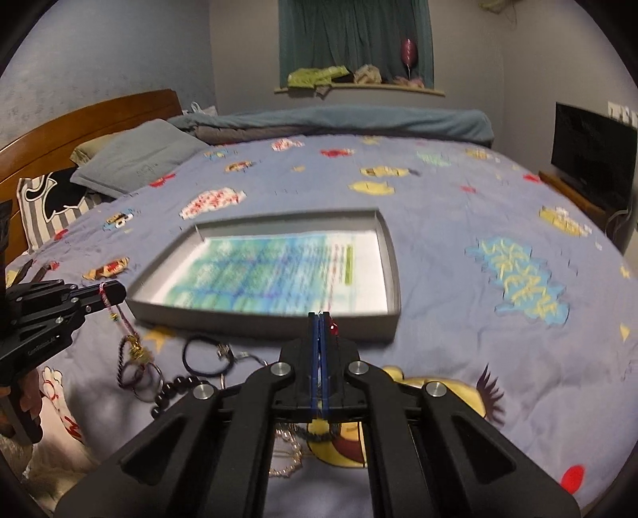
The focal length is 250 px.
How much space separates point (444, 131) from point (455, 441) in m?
1.284

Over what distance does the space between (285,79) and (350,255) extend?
2.365 m

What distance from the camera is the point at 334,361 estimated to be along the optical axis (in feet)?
0.287

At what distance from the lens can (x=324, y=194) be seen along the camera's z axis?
0.482 metres

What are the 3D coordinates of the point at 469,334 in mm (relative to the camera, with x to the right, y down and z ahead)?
(137, 65, 181)

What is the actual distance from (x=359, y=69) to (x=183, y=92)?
67.51 inches

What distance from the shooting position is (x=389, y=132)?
3.432ft

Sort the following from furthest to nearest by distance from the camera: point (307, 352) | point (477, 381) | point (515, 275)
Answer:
point (515, 275), point (477, 381), point (307, 352)

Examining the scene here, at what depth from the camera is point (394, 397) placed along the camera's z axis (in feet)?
0.209

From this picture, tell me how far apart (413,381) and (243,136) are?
133.1cm

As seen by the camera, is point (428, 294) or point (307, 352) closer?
point (307, 352)

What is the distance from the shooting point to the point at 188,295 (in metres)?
0.269

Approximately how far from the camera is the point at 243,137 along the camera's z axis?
1.151 meters

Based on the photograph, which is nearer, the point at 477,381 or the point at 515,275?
the point at 477,381

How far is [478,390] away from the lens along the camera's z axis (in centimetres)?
14.2

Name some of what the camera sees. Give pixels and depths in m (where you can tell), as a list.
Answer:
- blue cartoon bedspread (499, 207): 0.384 m
- wooden headboard (80, 119)
- black hair tie (203, 354)
- bracelet (120, 314)

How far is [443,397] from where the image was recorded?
6.0 cm

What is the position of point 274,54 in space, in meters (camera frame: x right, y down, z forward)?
(-0.392, -1.984, 1.701)
